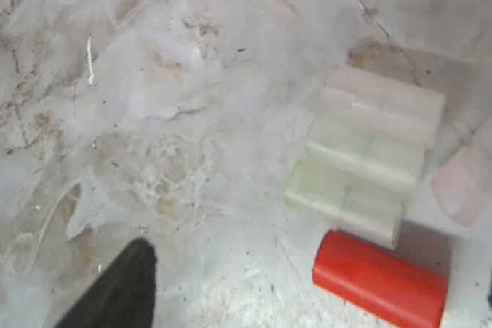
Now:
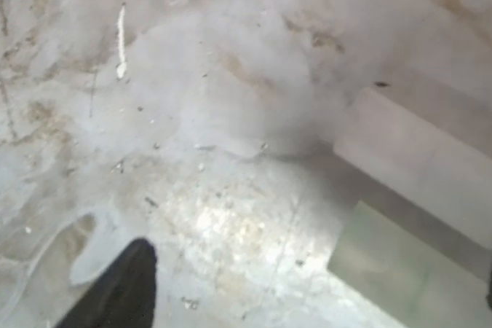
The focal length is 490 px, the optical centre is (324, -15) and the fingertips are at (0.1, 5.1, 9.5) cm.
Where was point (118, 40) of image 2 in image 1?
[87, 59]
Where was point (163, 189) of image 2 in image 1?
[122, 153]
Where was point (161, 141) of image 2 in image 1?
[118, 120]
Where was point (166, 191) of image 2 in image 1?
[124, 154]
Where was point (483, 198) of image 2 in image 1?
[303, 108]
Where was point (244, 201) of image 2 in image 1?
[171, 147]
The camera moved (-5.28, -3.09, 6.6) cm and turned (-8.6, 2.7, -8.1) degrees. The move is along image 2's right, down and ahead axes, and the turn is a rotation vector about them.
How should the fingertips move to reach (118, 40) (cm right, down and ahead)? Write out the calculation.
Match in image 1: (87, 59)
Lens distortion: small
Without the rotation = (87, 59) rotated by (8.6, -2.7, 8.1) degrees = (56, -50)
Disparity in y = -50 - 40 = -90 px
Pixels from centre = -50 - (-15) = -35 px
Depth = (focal length * move down - pixels from centre * move ahead) / disparity = (490 * (-3.09) - (-35) * 6.6) / (-90) = (-1514.1 - (-231)) / (-90) = -1283.1 / (-90) = 14.3 cm
Right of the camera = (x - centre x) * depth / focal length = (118 - 324) * 14.3 / 490 = -6.0 cm
Down from the camera = (y - centre y) * depth / focal length = (40 - (-15)) * 14.3 / 490 = 1.6 cm
From the fingertips = (right, down, depth) - fingertips = (-6.0, 1.6, 14.3) - (0.1, 5.1, 9.5) = (-6.1, -3.5, 4.8) cm
Between the fingers? no
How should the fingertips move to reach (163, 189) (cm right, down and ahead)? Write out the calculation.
Match in image 1: (122, 153)
Lens distortion: small
Without the rotation = (122, 153) rotated by (8.6, -2.7, 8.1) degrees = (86, 46)
Disparity in y = 46 - 189 = -143 px
Pixels from centre = 46 - (-15) = 61 px
Depth = (focal length * move down - pixels from centre * move ahead) / disparity = (490 * (-3.09) - 61 * 6.6) / (-143) = (-1514.1 - 402.6) / (-143) = -1916.7 / (-143) = 13.4 cm
Right of the camera: about -4.4 cm
Down from the camera: about 5.2 cm
From the fingertips = (right, down, depth) - fingertips = (-4.4, 5.2, 13.4) - (0.1, 5.1, 9.5) = (-4.5, 0.1, 3.9) cm
Between the fingers? no
